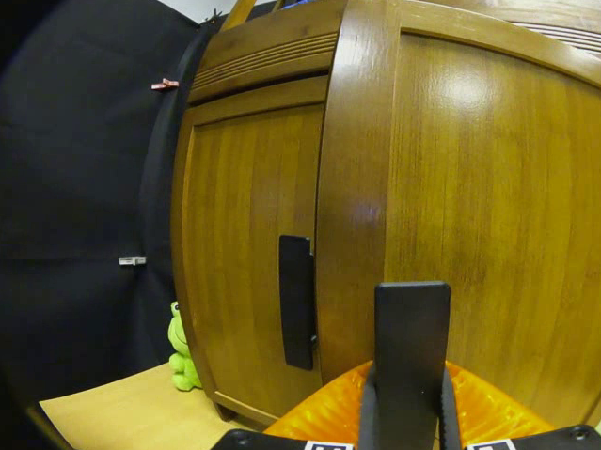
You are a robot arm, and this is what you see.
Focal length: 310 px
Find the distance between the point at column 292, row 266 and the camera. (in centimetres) 24.9 cm.
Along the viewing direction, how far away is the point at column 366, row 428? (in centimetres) 7.8 cm.
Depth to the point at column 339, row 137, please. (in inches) 5.2 in.
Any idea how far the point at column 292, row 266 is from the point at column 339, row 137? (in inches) 5.7 in.
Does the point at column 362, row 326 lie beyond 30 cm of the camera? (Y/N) N.
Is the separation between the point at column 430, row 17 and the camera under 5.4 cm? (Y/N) N.
